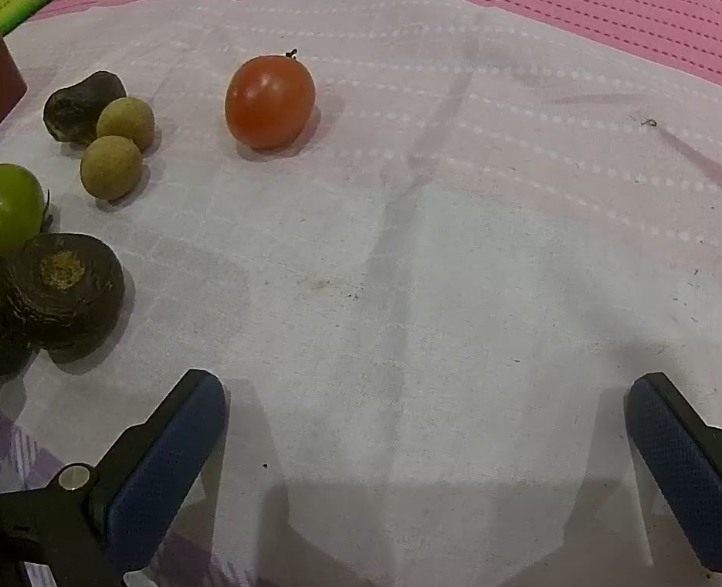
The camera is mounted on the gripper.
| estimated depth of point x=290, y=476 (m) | 0.109 |
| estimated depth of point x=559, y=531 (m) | 0.093 |
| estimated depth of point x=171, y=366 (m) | 0.127 |
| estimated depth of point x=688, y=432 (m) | 0.074 |
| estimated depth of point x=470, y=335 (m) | 0.118 |
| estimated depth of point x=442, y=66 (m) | 0.178 |
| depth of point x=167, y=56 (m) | 0.212 |
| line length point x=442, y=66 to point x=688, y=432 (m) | 0.163 |
